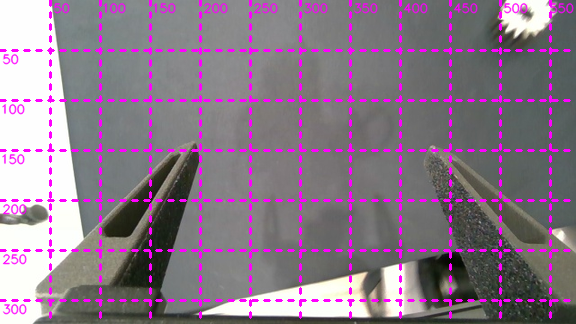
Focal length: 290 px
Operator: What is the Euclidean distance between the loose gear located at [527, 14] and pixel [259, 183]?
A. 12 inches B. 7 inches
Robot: A
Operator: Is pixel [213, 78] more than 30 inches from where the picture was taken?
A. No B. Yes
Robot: A
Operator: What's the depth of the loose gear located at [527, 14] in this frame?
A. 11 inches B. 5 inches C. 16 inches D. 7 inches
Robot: A
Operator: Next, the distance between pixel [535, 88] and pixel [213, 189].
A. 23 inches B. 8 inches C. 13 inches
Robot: C
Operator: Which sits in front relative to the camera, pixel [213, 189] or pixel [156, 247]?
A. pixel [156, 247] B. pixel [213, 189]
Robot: A
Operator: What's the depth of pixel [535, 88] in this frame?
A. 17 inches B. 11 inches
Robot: B
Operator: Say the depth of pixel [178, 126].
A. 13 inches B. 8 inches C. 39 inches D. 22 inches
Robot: A
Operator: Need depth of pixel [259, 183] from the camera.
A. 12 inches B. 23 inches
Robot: A
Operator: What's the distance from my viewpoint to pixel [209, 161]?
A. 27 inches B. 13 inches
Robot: B
